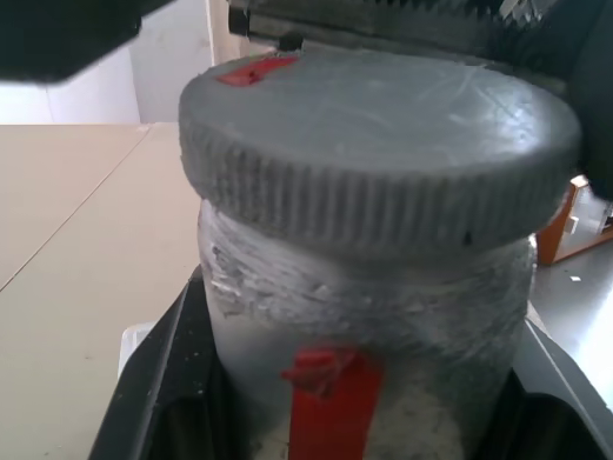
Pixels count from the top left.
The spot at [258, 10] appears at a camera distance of 0.08 metres.
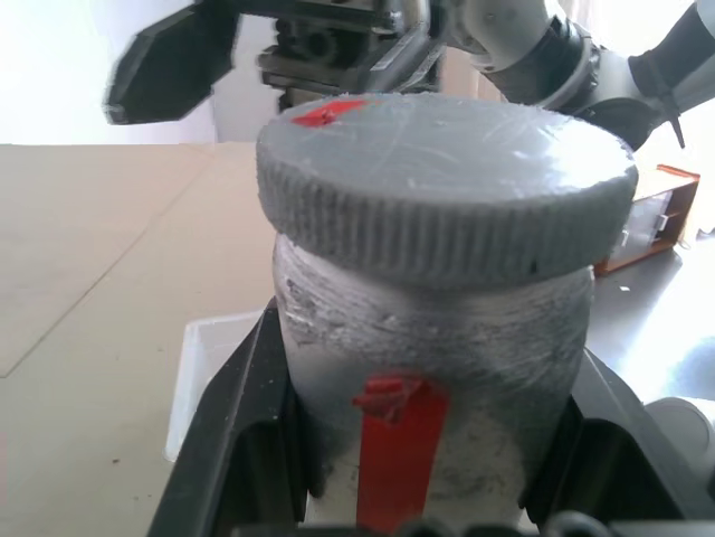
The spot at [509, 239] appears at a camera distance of 0.05 metres.
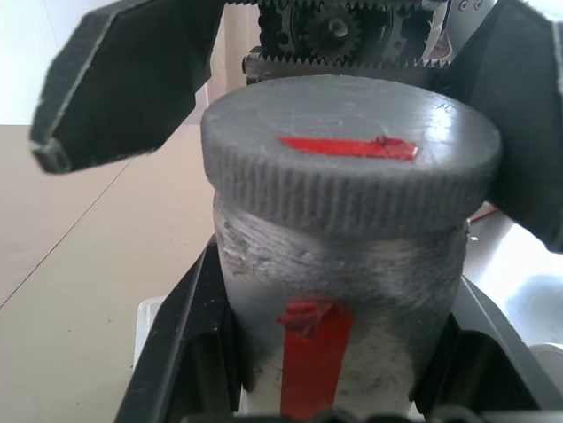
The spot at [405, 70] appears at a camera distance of 0.09 metres.
